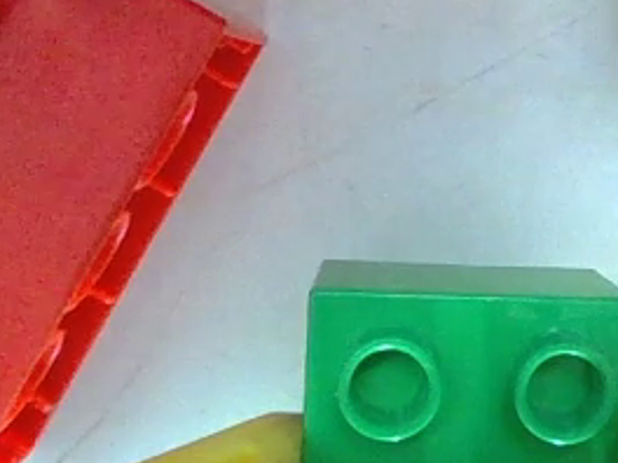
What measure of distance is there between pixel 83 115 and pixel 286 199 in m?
0.04

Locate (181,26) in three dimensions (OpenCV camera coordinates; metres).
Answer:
(-0.012, -0.020, 0.090)

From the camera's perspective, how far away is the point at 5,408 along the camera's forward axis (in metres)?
0.10

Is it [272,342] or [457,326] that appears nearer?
[457,326]

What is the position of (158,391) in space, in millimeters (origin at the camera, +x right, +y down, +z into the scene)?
(-19, 21, 129)

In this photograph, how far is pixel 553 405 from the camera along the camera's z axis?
0.08 metres

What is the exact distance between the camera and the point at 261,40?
0.12m

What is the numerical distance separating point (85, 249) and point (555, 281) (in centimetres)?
4.6

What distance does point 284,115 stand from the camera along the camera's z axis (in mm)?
122

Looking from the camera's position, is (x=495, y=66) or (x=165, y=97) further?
(x=495, y=66)

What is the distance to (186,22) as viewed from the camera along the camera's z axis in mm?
90

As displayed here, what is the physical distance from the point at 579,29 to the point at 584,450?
5.8 cm

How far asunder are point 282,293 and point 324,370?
0.132 feet

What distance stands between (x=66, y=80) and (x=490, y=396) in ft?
0.16

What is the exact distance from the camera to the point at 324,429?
0.09 m

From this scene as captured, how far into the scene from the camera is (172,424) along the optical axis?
130 millimetres

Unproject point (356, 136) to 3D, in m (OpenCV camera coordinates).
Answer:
(0.006, -0.013, 0.121)

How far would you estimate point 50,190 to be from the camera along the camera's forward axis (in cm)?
9.4

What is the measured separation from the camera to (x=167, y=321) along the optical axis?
0.418 feet

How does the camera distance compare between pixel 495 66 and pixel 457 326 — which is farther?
pixel 495 66
